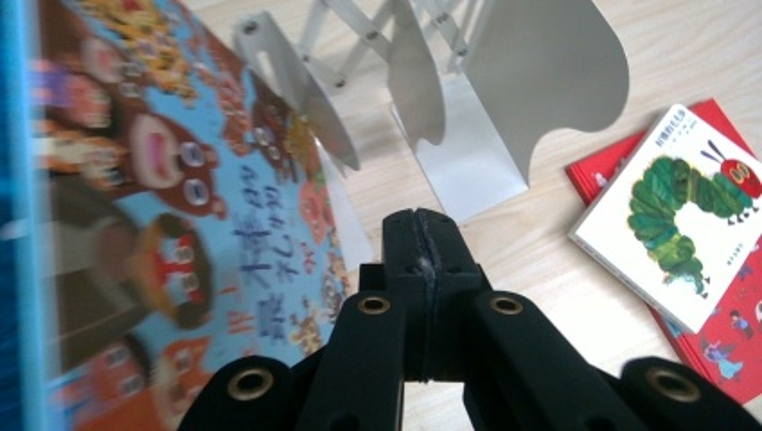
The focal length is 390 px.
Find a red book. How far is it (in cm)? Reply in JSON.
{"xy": [721, 351], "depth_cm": 33.6}
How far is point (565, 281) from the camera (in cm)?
35.6
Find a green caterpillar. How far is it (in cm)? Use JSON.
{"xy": [673, 184], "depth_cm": 35.7}
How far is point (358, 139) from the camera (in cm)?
38.1
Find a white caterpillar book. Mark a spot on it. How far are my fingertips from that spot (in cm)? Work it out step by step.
Where the fingertips would meet: at (414, 241), depth ≈ 11.4 cm
White caterpillar book: at (667, 228), depth ≈ 34.6 cm
Forward = object depth - fingertip depth = 34.6 - 11.4 = 23.2 cm
Right of the fingertips ≈ 24.7 cm
Down from the fingertips ≈ 0.5 cm
Straight-line distance = √(forward² + right² + down²) = √(23.2² + 24.7² + 0.5²) = 33.9 cm
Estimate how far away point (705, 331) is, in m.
0.340
